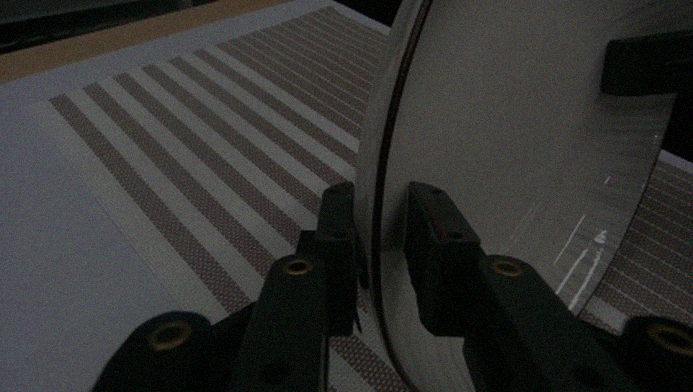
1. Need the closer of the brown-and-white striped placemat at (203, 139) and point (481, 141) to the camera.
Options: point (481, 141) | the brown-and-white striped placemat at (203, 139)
point (481, 141)
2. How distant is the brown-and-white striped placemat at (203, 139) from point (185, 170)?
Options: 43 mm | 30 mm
30 mm
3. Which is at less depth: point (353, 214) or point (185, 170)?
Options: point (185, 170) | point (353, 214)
point (353, 214)
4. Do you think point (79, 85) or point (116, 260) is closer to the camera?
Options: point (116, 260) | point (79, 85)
point (116, 260)
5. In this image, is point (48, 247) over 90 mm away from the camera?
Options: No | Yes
Yes
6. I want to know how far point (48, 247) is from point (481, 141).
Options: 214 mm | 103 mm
214 mm
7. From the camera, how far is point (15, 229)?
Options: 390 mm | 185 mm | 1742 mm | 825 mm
185 mm
